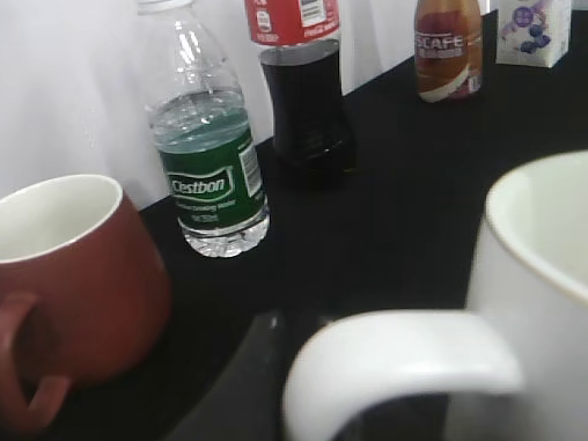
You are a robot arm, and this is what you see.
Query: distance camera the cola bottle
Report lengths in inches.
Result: 13.5
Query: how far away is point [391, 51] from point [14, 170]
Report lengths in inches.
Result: 15.2
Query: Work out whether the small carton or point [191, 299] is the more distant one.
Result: small carton
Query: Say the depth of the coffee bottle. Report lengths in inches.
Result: 18.0
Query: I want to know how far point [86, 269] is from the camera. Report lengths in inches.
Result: 9.9
